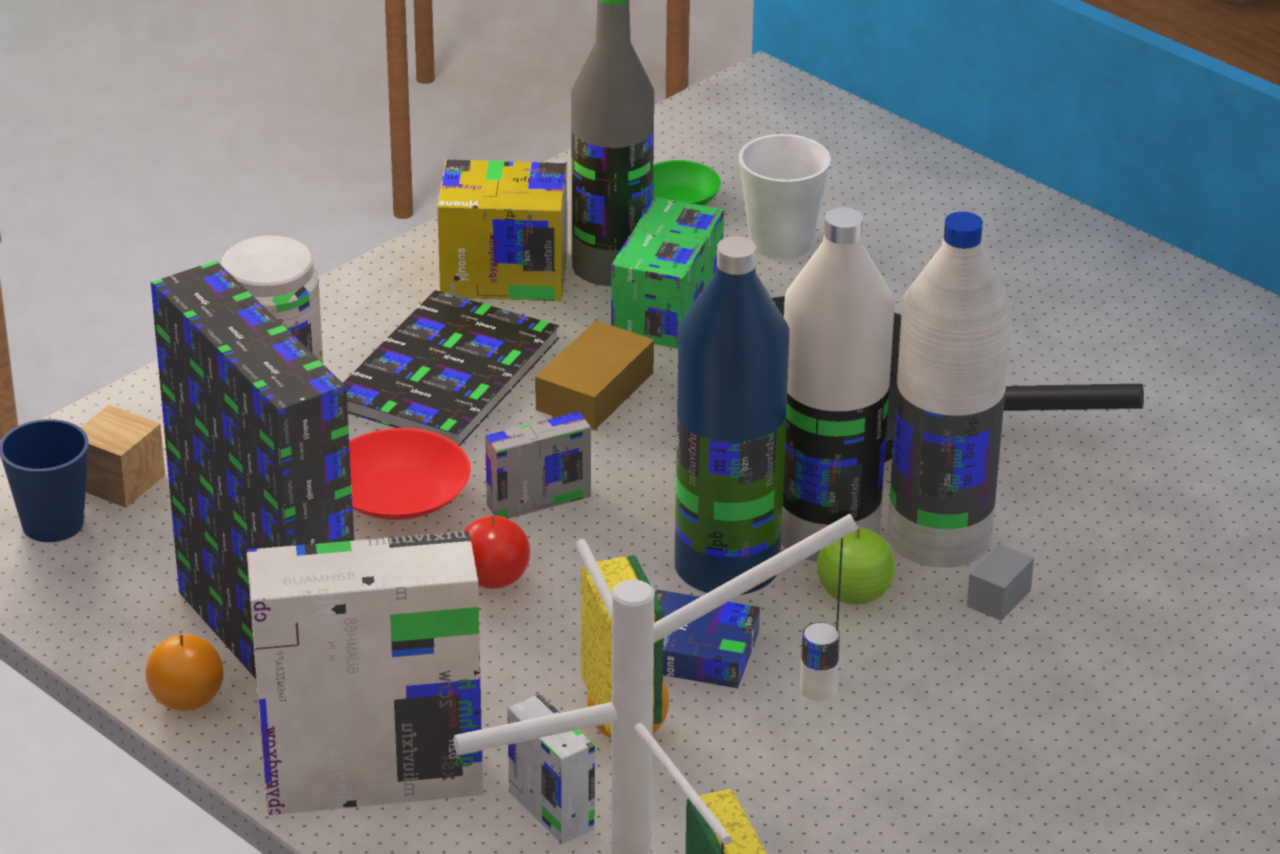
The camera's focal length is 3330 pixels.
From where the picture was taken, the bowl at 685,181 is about 325 centimeters away.
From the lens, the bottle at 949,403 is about 267 centimeters away.
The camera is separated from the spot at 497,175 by 308 centimeters.
